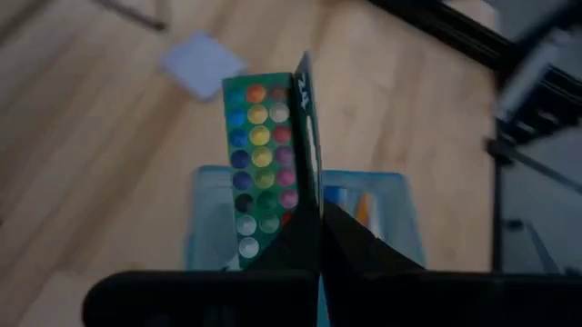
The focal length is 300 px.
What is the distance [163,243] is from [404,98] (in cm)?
38.8

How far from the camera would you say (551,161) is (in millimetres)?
1818

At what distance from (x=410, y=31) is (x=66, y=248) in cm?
57.7

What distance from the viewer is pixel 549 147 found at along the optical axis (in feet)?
6.10

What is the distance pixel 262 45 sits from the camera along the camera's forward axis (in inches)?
16.02

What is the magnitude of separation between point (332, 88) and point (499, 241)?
323 mm

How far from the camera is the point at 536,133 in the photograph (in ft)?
2.09

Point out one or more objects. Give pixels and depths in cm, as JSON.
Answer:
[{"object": "green-blue printed packet", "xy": [264, 168], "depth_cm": 11.1}]

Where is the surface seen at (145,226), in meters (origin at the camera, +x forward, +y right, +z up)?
(0.287, -0.144, -0.059)

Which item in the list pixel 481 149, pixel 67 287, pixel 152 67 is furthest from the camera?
pixel 481 149

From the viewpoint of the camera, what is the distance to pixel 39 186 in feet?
0.89

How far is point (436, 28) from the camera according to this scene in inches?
20.59

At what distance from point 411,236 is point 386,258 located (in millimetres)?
341

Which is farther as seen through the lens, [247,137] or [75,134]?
[75,134]

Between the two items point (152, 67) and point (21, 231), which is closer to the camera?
point (21, 231)

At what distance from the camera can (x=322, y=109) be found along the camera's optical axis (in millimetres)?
401

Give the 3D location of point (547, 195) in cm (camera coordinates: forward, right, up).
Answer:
(169.3, 148.2, -17.0)

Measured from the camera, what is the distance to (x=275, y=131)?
11.2 centimetres
